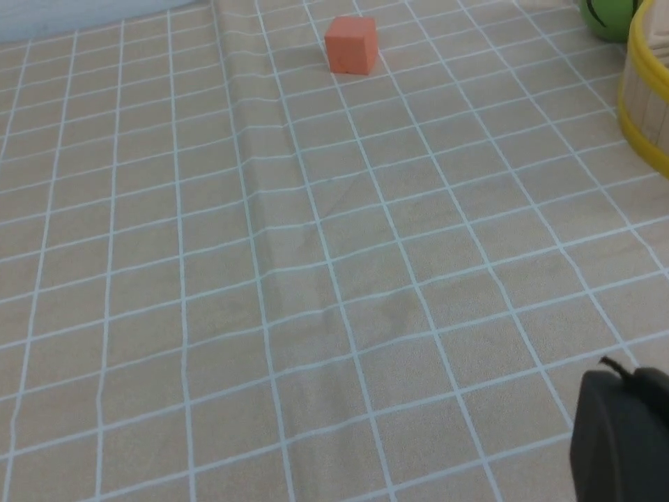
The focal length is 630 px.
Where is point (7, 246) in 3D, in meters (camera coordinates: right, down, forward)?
(-0.231, -0.003, 0.466)

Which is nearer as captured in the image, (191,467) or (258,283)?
(191,467)

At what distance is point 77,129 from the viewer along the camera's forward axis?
559 mm

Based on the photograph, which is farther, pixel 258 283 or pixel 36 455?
pixel 258 283

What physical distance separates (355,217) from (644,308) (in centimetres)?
19.1

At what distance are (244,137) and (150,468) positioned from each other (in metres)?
0.271

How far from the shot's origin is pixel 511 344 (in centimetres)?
34.3

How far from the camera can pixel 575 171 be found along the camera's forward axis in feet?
1.405

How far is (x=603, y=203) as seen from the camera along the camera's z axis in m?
0.404

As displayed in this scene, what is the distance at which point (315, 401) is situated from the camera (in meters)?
0.338

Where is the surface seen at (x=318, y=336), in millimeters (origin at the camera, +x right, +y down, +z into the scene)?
(-9, 50, 367)

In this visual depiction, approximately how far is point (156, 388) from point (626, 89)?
36.9 centimetres

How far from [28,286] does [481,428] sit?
309 mm

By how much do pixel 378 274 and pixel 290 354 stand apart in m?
0.076

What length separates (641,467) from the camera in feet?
0.274

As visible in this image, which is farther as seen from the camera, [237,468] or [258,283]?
[258,283]

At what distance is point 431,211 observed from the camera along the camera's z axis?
0.423 meters

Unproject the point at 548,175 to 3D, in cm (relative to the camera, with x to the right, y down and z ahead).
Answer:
(14.9, -5.3, 43.0)

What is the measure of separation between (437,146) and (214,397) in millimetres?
245

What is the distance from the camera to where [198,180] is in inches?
19.07

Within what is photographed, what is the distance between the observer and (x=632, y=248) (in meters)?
0.375

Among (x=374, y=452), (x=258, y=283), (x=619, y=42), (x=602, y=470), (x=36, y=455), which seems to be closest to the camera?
(x=602, y=470)

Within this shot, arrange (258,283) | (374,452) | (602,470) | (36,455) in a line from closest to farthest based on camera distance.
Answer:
(602,470), (374,452), (36,455), (258,283)
